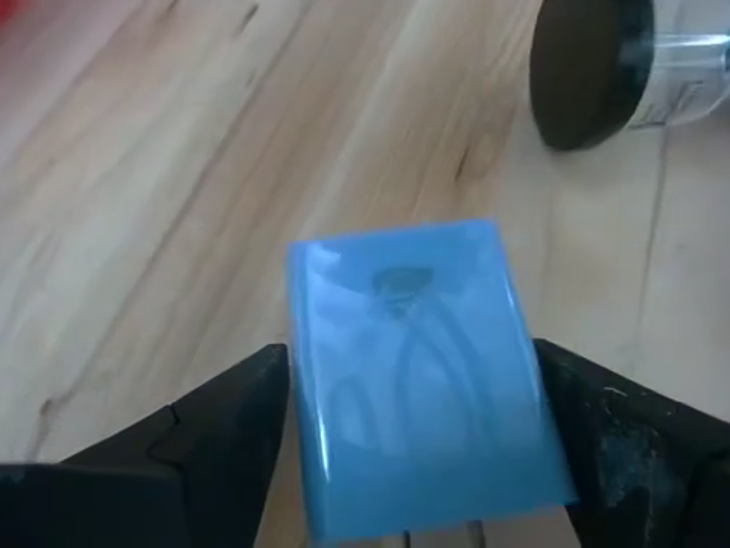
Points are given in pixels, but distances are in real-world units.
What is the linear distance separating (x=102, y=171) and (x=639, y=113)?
0.142 meters

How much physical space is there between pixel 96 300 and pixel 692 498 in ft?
0.408

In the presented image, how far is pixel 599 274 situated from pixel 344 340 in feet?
0.248

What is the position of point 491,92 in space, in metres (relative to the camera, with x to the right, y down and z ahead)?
(0.040, -0.057, 0.154)

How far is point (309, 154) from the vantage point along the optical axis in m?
0.142

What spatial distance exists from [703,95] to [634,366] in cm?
6.8

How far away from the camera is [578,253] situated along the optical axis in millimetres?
130

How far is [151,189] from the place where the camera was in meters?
0.135

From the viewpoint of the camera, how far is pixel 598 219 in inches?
5.31

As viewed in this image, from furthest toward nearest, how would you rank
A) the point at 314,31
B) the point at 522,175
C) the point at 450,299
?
1. the point at 314,31
2. the point at 522,175
3. the point at 450,299

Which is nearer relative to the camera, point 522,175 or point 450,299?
point 450,299

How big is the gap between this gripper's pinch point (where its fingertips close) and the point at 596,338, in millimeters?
48

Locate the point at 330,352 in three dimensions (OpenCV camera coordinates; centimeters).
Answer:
(-0.6, 1.4, 9.0)

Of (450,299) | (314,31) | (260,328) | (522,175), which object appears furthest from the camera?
(314,31)

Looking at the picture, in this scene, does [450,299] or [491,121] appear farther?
[491,121]

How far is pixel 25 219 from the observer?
13.0cm

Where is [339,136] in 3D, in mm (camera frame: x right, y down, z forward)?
(-7, -40, 145)

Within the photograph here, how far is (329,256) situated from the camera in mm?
98

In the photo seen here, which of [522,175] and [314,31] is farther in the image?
[314,31]

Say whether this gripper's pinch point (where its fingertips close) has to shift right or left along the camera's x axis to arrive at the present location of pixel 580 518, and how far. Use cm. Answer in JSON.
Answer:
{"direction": "right", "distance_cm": 2.7}

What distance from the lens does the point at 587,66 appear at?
118 millimetres

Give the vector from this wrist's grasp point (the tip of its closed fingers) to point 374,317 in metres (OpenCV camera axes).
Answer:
(-0.008, -0.012, -0.017)

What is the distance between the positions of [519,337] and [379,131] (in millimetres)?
80

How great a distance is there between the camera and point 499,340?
91mm

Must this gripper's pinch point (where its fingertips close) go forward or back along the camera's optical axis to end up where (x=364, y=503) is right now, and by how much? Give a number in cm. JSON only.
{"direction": "back", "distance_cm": 3.1}

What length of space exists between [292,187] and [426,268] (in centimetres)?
5.6

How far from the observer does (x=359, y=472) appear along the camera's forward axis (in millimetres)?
81
